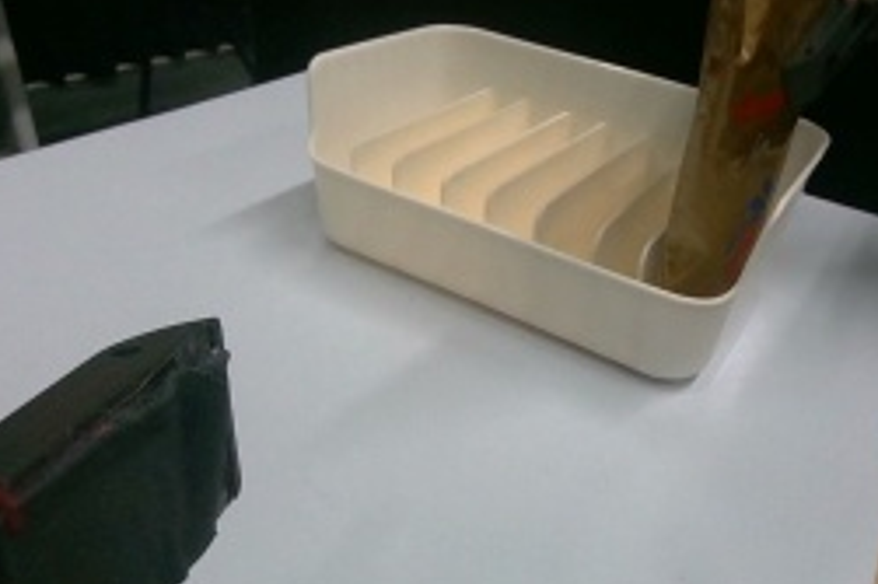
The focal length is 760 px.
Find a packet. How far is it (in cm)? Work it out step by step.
Position in the image: (718, 159)
Edge pixels: (700, 85), (792, 106)
Size in the image = √((792 − 700)² + (106 − 85)²) = 94 px
True size ≈ 3.8 cm
Distance from the camera = focal length × true size / size in the image = 760 × 3.8 / 94 = 30.7 cm
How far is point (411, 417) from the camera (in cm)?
30.4
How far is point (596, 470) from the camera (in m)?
0.29
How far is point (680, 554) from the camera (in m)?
0.27
